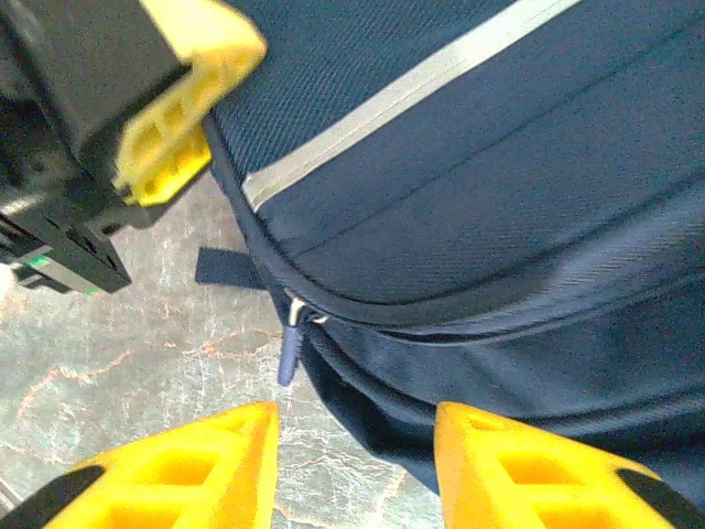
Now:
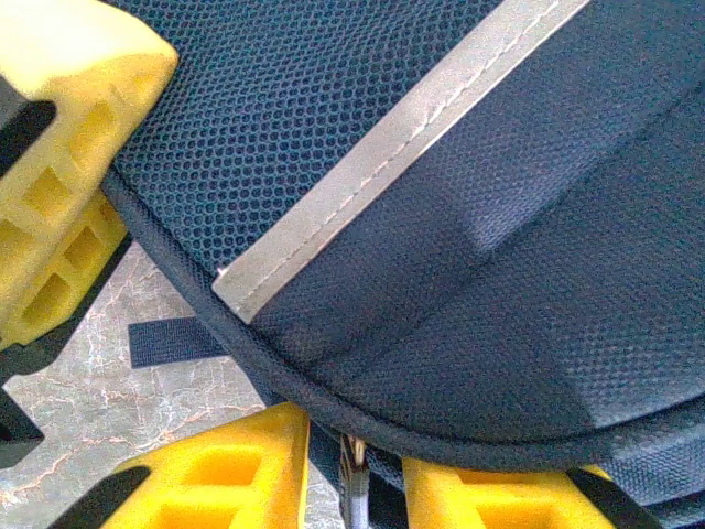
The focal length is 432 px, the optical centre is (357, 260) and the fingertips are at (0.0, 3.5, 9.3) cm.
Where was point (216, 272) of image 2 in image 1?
[246, 177]
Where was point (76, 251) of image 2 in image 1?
[180, 156]
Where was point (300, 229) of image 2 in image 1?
[301, 158]
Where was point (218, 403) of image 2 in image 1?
[251, 327]
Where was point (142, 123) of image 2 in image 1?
[234, 89]
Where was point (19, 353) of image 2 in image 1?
[137, 210]
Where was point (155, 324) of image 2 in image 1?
[217, 251]
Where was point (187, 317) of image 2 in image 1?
[239, 252]
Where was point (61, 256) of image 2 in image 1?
[172, 156]
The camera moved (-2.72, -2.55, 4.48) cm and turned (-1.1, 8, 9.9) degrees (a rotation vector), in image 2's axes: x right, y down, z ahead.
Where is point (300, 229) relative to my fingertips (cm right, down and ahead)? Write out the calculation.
Match in image 1: (301, 158)
Lens distortion: small
With the camera's turn undone = (301, 158) rotated by (1.1, -8, -9.9) degrees = (220, 163)
Shift in x = 220 − 300 = -80 px
Pixels from centre = 220 − 357 = -137 px
Depth = (focal length × move right − pixels from centre × move ahead) / shift = (432 × (-2.72) − (-137) × 4.48) / (-80) = (-1175.04 − (-613.76)) / (-80) = -561.28 / (-80) = 7.0 cm
Right of the camera = (x − centre x) × depth / focal length = (300 − 357) × 7.0 / 432 = -0.9 cm
Down from the camera = (y − centre y) × depth / focal length = (229 − 260) × 7.0 / 432 = -0.5 cm
Offset = (right, down, depth) − fingertips = (-0.9, -0.5, 7.0) − (0.0, 3.5, 9.3) = (-0.9, -4.0, -2.3) cm
Between the fingers? no
